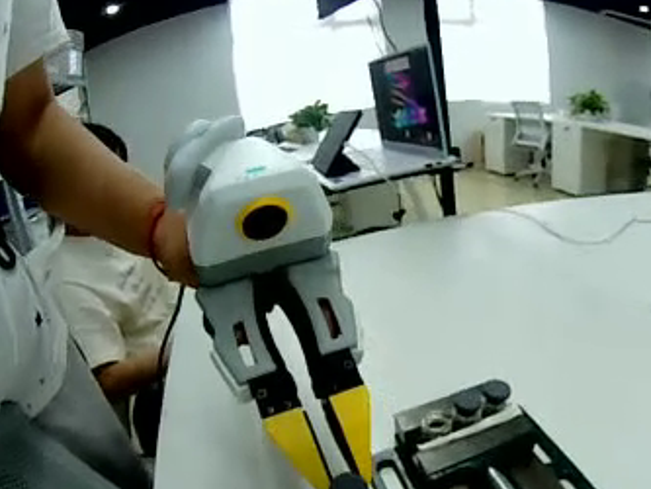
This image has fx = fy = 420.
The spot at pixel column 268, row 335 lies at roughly 23 cm from the camera.
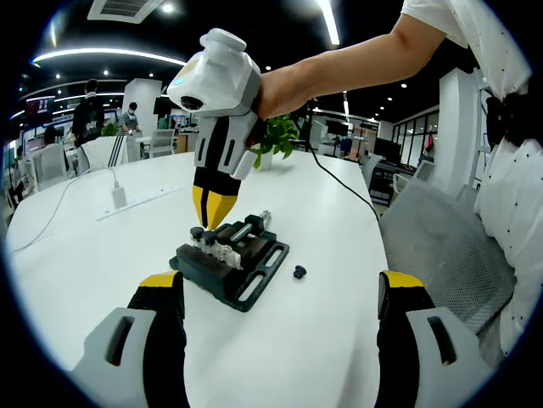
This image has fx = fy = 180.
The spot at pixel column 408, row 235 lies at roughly 30 cm from the camera.
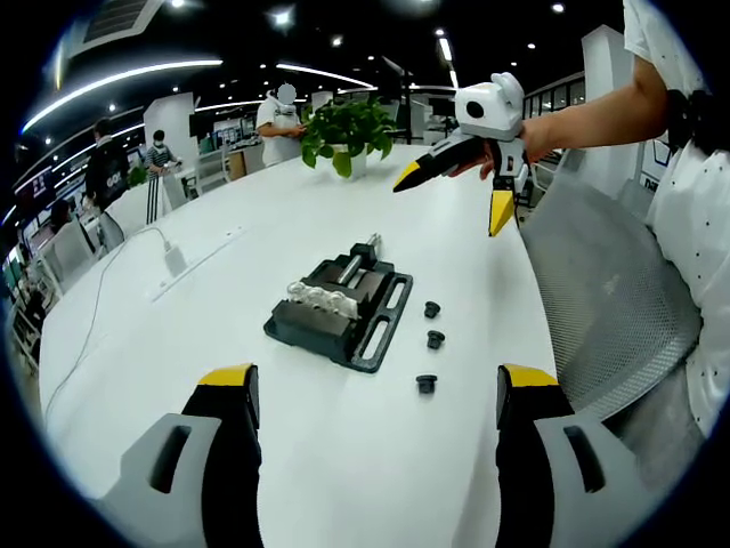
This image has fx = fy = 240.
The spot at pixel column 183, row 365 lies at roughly 20 cm from the camera.
